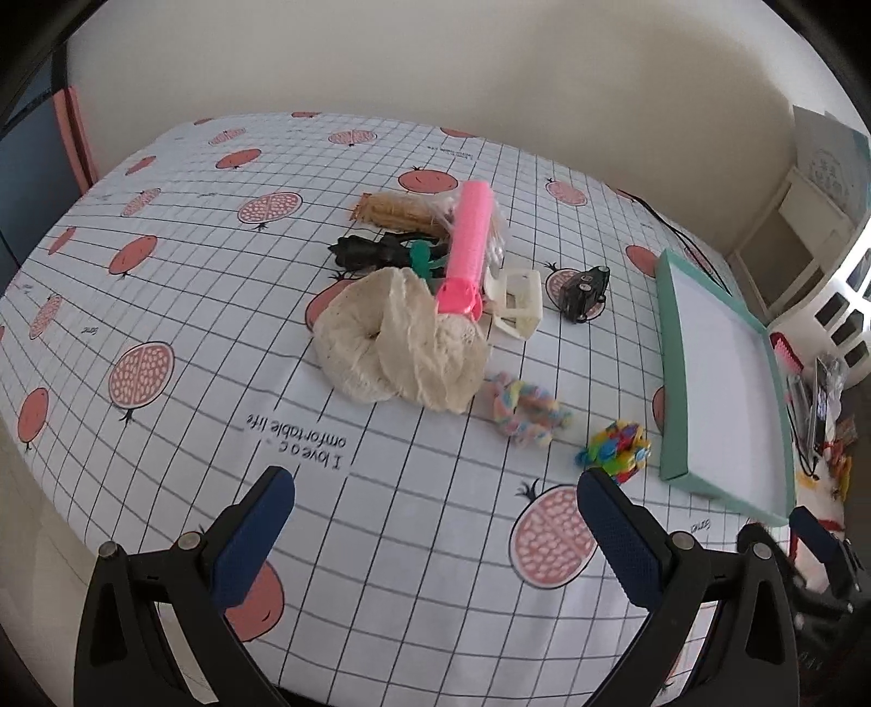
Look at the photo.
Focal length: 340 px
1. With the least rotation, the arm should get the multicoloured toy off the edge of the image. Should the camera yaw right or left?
left
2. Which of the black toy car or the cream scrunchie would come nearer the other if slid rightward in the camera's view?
the cream scrunchie
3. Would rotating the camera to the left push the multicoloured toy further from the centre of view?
yes
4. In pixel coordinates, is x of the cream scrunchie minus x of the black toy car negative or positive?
negative
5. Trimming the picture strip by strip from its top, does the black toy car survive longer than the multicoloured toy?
no
